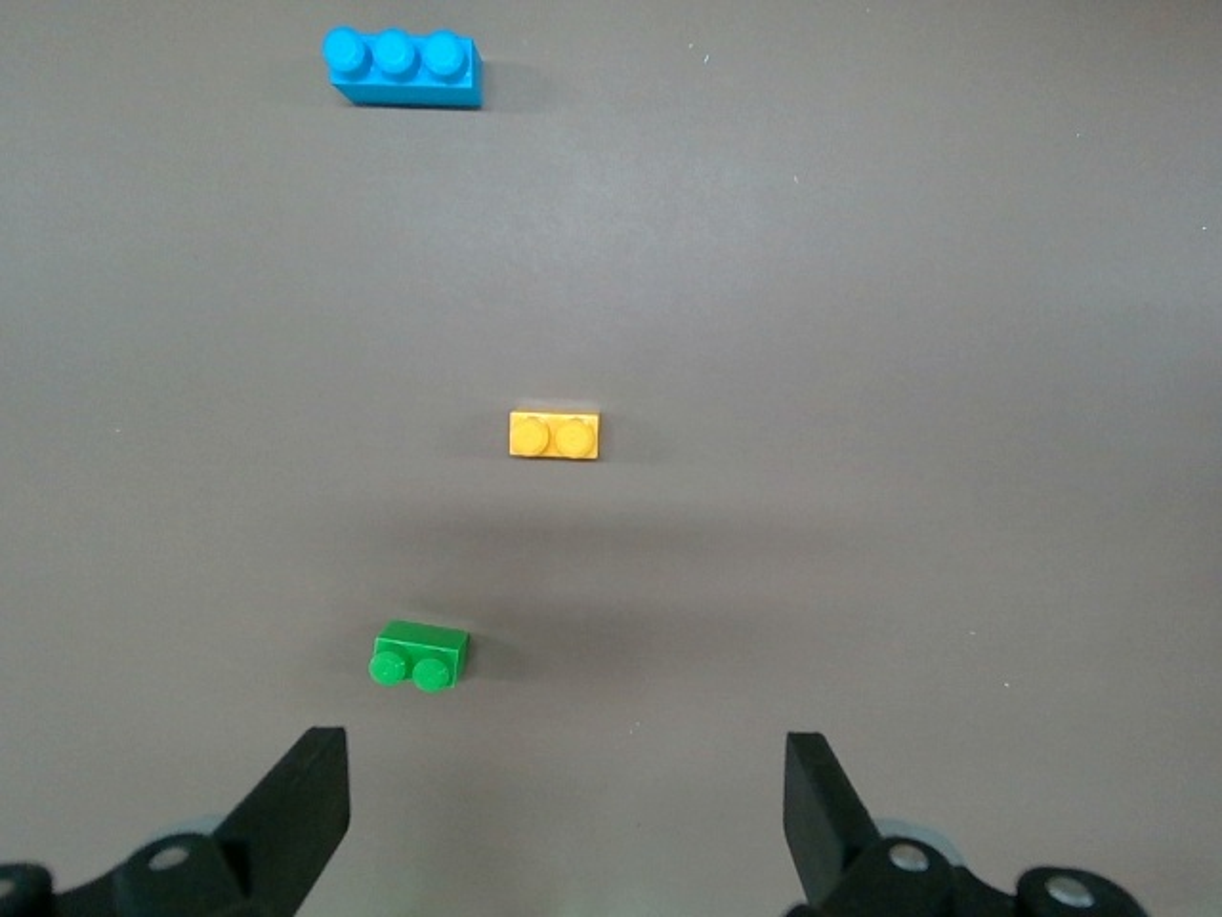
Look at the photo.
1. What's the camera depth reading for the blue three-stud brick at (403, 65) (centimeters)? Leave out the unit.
45.2
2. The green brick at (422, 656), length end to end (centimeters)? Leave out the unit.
6.7
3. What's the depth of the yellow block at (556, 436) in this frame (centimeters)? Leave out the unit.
52.9
